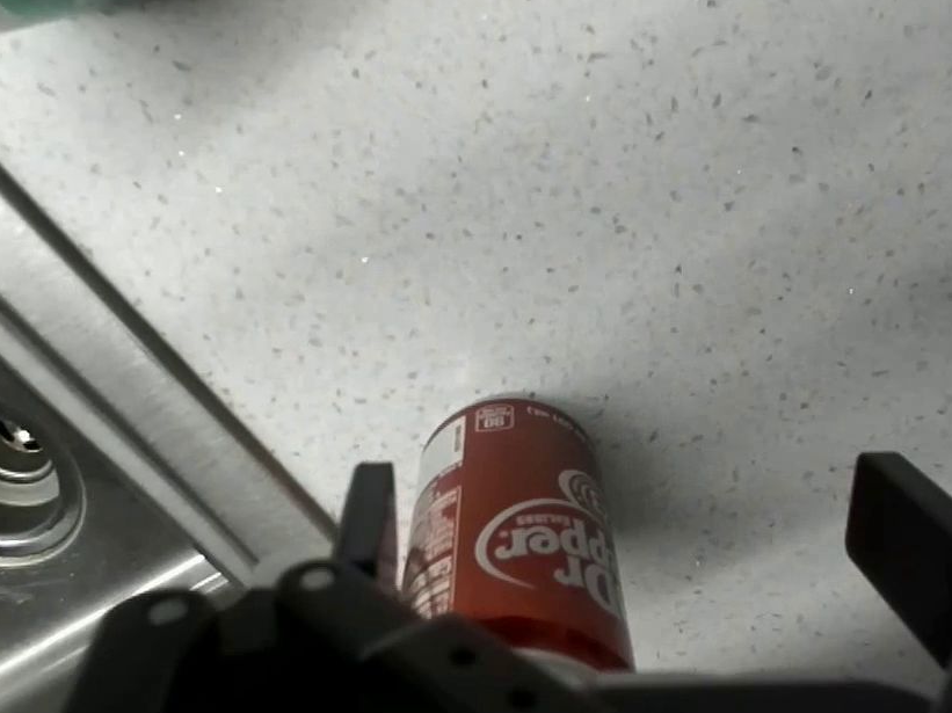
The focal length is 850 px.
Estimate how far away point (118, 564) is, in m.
0.46
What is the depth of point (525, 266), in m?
0.24
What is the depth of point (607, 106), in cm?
21.7
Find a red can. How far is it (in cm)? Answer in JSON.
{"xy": [516, 523], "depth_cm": 20.3}
